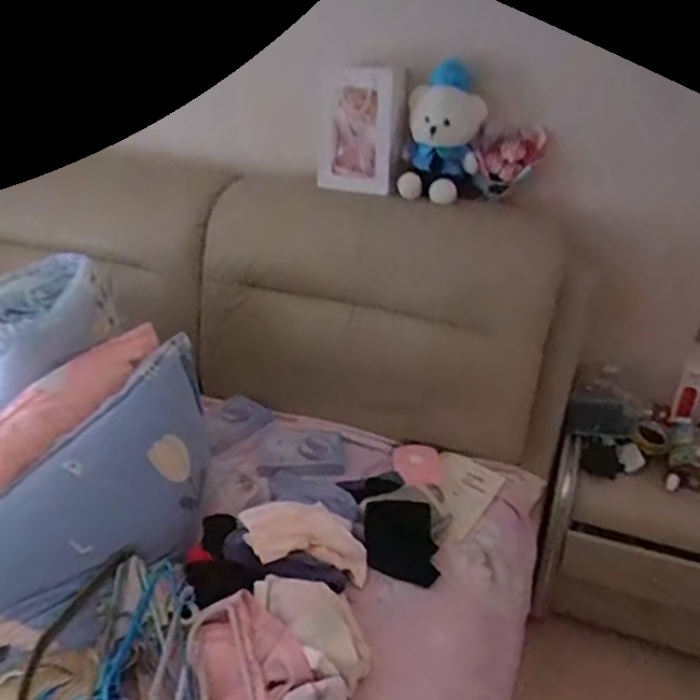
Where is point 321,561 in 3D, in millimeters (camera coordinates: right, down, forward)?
(-54, 402, 1195)

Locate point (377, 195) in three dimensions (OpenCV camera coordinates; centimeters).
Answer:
(7.7, -43.6, 177.5)

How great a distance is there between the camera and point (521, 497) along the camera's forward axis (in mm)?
1587

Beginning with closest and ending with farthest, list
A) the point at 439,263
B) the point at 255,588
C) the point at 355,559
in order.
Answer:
1. the point at 255,588
2. the point at 355,559
3. the point at 439,263

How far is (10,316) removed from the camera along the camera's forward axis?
129.3 cm

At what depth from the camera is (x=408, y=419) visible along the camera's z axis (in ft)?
6.458

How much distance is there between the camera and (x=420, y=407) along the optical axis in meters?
1.926

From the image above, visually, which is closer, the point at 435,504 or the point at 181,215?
the point at 435,504

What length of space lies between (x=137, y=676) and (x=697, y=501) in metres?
1.333

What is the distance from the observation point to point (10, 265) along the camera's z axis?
2.022 metres

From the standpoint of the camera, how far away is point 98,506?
1125mm

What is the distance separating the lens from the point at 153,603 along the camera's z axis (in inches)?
41.95

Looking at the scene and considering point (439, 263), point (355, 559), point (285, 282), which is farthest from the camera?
point (285, 282)

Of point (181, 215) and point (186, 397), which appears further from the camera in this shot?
point (181, 215)

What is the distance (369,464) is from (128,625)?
74.5cm

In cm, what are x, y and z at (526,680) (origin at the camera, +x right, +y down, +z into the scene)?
(39.0, 73.2, 139.6)

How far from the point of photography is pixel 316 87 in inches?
67.27

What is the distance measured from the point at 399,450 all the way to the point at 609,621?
0.763 m

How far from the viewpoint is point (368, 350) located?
77.47 inches

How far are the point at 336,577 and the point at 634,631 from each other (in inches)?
38.37

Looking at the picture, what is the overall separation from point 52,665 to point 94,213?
1388 mm

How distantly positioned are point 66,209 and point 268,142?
0.686 m

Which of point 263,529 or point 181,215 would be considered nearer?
point 263,529
